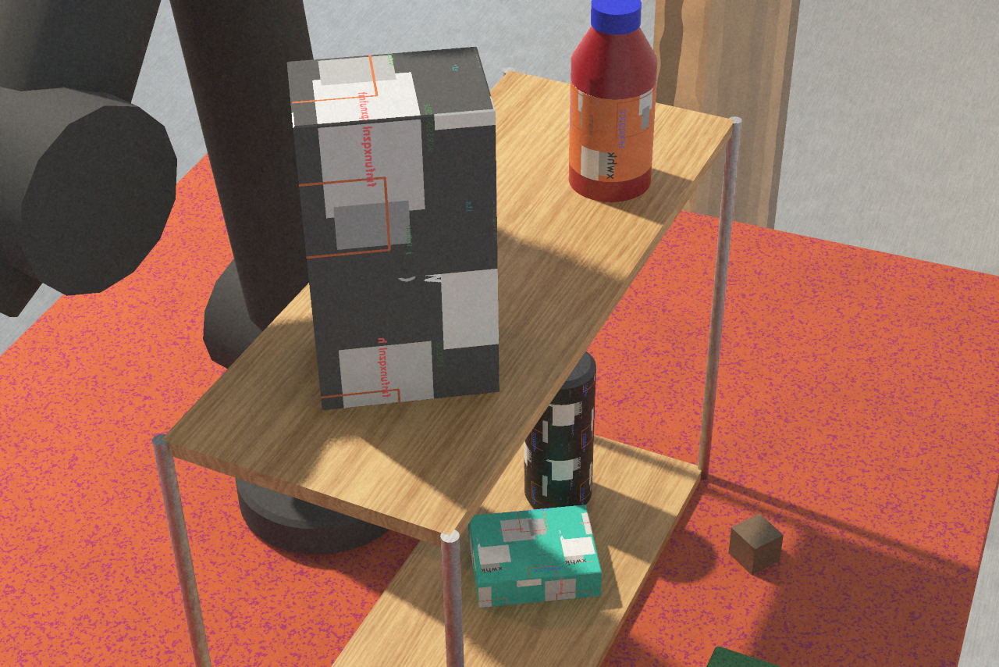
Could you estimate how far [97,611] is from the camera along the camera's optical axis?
1185 millimetres

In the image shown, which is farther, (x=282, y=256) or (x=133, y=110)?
(x=282, y=256)

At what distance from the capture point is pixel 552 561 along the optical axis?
1170 mm

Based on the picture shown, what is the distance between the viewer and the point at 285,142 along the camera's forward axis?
1.02m

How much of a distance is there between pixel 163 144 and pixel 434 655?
457mm

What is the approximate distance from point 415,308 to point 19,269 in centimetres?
20.2

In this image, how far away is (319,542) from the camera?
3.986 ft

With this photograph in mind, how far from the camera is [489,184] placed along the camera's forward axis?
78.4 cm

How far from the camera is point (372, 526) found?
1.22 metres

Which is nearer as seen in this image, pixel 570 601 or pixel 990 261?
pixel 570 601

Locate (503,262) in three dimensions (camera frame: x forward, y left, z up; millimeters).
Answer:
(961, -2, 42)

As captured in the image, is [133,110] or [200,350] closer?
[133,110]

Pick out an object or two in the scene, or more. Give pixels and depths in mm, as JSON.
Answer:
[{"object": "cube", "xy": [755, 543], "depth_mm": 1194}]

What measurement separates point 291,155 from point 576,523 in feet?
1.19

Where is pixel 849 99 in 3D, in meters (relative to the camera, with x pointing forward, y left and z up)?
(3.468, -0.756, 0.505)

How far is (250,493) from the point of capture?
1.23 m

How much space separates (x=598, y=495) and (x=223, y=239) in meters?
0.51

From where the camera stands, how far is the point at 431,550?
1.22m
